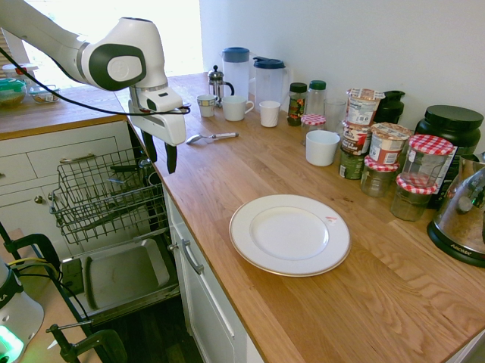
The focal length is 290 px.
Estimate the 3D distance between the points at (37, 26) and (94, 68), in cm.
12.6
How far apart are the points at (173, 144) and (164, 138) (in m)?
0.032
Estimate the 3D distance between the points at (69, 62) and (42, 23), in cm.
7.3
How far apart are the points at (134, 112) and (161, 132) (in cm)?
12.6
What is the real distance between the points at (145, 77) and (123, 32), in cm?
8.9
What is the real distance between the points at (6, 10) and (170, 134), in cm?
32.5
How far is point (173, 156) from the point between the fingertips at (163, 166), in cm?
7.4
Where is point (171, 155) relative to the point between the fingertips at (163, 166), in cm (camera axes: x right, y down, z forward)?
3.8, -2.5, -6.5
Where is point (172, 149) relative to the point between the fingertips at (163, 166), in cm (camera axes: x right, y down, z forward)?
4.2, -3.9, -7.4
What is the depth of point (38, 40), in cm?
54.1
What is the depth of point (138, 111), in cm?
72.9
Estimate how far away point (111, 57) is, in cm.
53.4
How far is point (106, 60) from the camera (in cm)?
53.2
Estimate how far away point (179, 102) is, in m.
0.646
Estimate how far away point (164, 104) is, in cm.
62.4
